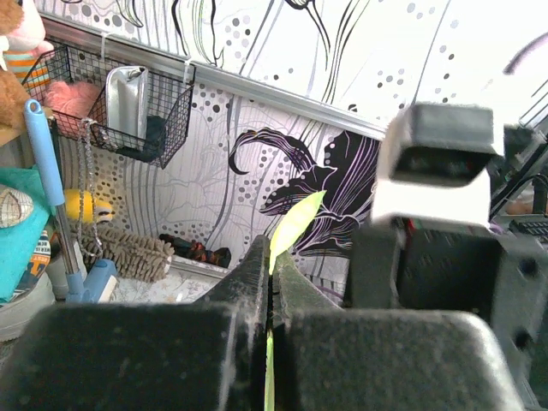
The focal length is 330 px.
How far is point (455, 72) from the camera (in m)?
0.579
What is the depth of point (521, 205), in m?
0.697
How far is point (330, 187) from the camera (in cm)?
75.7
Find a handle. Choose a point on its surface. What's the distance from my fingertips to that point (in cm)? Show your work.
Where the fingertips would meet: pixel (269, 245), depth ≈ 15.0 cm
Handle: pixel (35, 117), depth ≈ 43.5 cm
Forward = object depth - fingertip depth = 43.5 - 15.0 = 28.5 cm
Right of the fingertips ≈ -31.5 cm
Down from the fingertips ≈ -13.9 cm
Distance = √(forward² + right² + down²) = √(28.5² + (-31.5)² + (-13.9)²) = 44.7 cm
